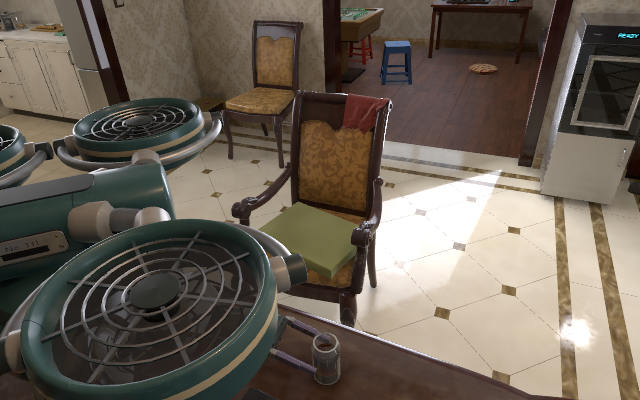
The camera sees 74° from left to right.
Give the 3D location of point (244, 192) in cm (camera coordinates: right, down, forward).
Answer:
(-58.0, -5.8, 328.6)

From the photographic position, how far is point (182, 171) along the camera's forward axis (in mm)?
3621

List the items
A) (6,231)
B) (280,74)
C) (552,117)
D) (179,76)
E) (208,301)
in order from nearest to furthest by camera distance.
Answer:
(208,301)
(6,231)
(552,117)
(280,74)
(179,76)

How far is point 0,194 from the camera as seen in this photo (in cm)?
57.6

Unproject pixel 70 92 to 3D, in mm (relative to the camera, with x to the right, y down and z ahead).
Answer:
(-2518, -1085, 4315)

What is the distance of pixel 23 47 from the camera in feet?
13.926

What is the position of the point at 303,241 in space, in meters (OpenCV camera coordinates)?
(-0.070, 0.176, 1.816)

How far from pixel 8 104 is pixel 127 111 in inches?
200.84

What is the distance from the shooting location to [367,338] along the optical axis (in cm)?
110.8

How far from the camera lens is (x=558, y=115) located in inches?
113.73

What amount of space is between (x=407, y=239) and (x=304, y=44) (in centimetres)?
199.3

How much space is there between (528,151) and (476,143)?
1.789 ft

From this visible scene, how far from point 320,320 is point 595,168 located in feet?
8.254

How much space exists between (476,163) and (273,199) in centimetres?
170.2

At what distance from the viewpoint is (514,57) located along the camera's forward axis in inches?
245.25

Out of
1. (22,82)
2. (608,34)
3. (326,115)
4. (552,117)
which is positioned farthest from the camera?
(22,82)

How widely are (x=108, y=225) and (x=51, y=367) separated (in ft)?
0.787

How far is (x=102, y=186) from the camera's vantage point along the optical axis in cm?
58.9

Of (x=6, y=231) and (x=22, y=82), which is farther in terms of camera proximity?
(x=22, y=82)

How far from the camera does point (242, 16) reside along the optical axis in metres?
3.792

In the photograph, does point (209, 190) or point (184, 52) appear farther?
point (184, 52)

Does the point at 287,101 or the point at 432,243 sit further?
the point at 287,101

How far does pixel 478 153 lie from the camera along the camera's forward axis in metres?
3.684
